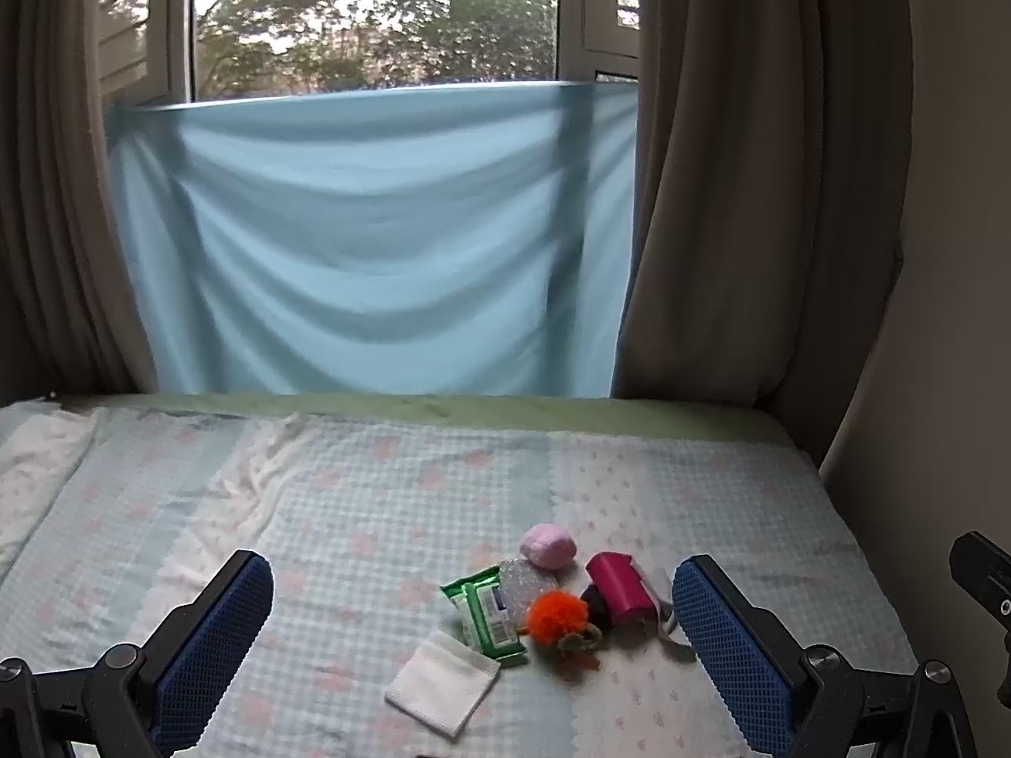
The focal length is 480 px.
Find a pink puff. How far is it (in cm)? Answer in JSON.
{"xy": [547, 545], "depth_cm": 60.0}
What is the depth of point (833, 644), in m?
0.48
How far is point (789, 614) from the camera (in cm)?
53.2
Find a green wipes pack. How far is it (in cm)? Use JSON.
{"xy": [485, 614], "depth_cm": 53.7}
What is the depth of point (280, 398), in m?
0.94
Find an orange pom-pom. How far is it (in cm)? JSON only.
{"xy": [556, 616], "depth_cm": 51.0}
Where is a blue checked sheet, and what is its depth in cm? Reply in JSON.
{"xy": [319, 505], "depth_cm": 71.5}
